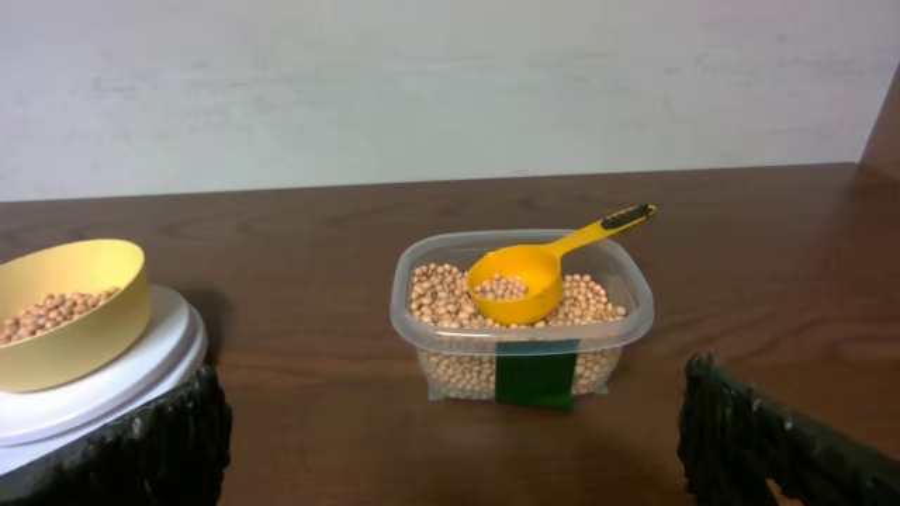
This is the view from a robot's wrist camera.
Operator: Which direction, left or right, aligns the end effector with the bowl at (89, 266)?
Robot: It's left for the bowl at (89, 266).
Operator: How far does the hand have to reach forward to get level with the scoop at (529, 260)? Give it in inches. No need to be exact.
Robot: Around 8 in forward.
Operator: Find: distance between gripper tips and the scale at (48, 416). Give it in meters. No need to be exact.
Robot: I estimate 0.29 m.
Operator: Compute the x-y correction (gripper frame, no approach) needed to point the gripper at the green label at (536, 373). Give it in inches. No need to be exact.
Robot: You'd move 2 in right and 4 in down.
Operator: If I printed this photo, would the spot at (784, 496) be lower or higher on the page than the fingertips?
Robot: The spot at (784, 496) is lower in the photo.
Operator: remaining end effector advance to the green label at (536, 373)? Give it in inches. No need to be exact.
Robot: Still 6 in.
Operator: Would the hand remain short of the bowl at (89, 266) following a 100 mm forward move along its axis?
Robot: Yes
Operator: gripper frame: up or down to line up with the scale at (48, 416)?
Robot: Shift down.
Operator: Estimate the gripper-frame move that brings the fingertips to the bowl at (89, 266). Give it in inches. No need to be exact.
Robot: Move 10 in left, 3 in down and 9 in forward.
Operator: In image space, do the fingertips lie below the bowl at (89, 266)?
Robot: Yes.
